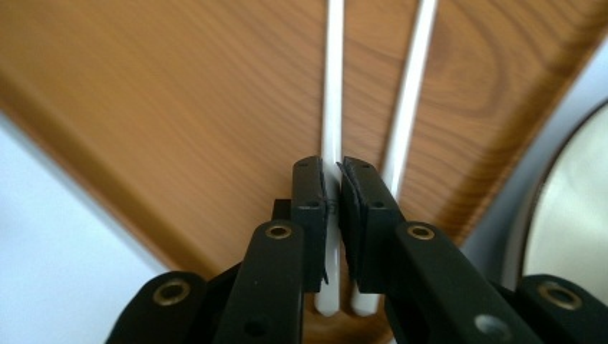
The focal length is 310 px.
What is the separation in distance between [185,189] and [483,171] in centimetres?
11.2

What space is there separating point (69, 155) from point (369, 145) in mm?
104

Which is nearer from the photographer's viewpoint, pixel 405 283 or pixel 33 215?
pixel 405 283

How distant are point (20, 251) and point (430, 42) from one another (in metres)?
0.170

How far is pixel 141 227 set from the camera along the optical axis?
0.098 meters

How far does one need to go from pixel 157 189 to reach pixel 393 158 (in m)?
0.086

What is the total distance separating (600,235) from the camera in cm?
11.5

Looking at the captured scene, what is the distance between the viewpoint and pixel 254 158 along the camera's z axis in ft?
0.372

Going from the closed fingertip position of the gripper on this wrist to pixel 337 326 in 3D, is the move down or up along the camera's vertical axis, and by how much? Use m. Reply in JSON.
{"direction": "down", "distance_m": 0.045}

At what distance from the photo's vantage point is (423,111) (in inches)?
4.86

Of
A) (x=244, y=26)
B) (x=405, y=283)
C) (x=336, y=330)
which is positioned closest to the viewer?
(x=405, y=283)

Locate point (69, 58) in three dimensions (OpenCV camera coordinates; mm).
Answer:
(-86, -42, 114)

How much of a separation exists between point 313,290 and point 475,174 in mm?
82

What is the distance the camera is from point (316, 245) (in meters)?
0.077

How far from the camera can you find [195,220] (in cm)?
10.7

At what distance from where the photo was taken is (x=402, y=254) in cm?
6.6

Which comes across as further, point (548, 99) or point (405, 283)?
point (548, 99)

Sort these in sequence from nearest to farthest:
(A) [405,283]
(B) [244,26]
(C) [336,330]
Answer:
(A) [405,283]
(C) [336,330]
(B) [244,26]

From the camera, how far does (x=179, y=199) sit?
108 millimetres

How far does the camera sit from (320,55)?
0.124 meters

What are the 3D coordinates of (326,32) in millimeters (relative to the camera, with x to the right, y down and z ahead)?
(9, -57, 126)

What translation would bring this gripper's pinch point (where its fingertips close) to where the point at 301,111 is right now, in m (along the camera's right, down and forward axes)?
(-0.009, -0.030, 0.006)

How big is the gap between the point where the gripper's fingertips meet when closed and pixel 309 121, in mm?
27

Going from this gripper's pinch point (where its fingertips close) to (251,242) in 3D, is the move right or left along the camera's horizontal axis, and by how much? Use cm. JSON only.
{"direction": "left", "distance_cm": 2.0}

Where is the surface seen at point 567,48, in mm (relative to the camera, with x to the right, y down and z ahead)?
(114, -54, 134)

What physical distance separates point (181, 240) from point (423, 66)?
0.374 ft

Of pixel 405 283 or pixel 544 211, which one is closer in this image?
pixel 405 283
